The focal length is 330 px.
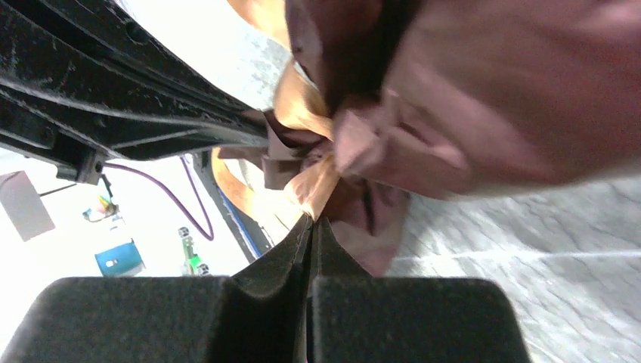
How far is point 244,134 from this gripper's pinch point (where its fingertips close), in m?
0.057

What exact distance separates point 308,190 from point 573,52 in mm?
96

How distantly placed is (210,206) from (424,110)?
517 mm

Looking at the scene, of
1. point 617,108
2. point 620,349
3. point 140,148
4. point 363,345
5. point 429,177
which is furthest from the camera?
point 140,148

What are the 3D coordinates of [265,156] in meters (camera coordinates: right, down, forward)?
(-0.033, -0.013, 0.177)

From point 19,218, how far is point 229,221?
72.4 centimetres

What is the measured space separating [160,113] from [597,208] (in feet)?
0.555

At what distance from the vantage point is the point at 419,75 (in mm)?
86

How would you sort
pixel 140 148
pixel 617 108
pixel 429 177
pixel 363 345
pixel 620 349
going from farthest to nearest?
1. pixel 140 148
2. pixel 620 349
3. pixel 429 177
4. pixel 617 108
5. pixel 363 345

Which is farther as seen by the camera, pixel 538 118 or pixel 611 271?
pixel 611 271

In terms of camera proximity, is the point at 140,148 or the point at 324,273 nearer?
the point at 324,273

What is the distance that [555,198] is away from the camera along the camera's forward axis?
0.121m

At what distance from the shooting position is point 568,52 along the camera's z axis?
0.068m

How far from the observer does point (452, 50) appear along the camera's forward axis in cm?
8.0

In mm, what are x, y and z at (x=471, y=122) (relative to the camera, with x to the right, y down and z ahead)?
(36, -14, 80)

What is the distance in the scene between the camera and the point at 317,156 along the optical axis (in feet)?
0.491

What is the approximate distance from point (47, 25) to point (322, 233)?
117 mm

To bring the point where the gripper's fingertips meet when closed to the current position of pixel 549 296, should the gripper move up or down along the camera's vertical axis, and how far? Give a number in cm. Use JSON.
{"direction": "down", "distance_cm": 3.0}

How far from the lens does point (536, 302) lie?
142 mm

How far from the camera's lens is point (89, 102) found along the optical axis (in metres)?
0.118

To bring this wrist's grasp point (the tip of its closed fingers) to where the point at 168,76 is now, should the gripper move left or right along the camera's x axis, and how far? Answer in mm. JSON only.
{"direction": "left", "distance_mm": 62}

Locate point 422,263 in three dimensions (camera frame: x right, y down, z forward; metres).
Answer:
(0.056, 0.049, 0.191)

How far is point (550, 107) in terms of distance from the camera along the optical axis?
72 mm

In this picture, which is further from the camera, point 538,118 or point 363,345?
point 538,118

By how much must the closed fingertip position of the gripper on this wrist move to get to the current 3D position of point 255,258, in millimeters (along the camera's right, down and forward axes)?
(-89, 87, 293)

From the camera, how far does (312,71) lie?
10.9 cm

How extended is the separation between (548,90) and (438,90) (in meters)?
0.024
